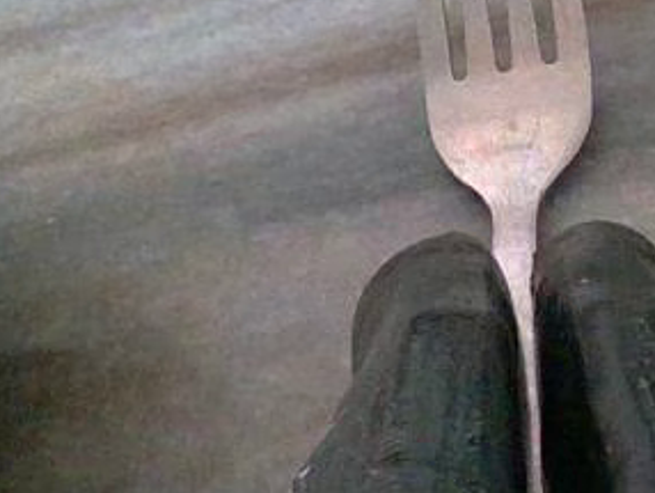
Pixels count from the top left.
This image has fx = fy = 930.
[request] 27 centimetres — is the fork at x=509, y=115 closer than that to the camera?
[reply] yes
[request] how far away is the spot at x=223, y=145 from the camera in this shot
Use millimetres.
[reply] 133 millimetres
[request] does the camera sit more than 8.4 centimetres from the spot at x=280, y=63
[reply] yes
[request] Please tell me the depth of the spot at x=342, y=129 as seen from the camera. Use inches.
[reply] 5 inches
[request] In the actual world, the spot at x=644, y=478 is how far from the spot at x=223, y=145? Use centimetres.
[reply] 9 centimetres
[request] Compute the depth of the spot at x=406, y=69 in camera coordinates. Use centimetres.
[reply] 13 centimetres
